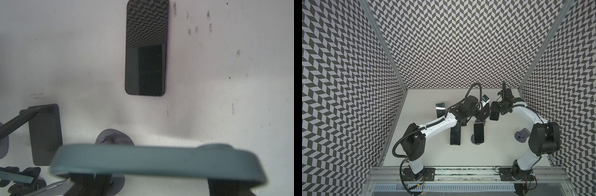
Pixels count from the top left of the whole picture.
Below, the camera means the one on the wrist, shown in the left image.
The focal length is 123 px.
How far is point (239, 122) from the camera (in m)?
0.18
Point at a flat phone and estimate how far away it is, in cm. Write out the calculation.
Position in the image: (146, 45)
Edges: (126, 44), (167, 46)
Apparent size = √((167 − 126)² + (46 − 44)²) = 41 px
Real size ≈ 7.0 cm
Distance = focal length × real size / apparent size = 123 × 7.0 / 41 = 21.0 cm
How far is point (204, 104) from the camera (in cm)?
19.3
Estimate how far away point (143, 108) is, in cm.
21.3
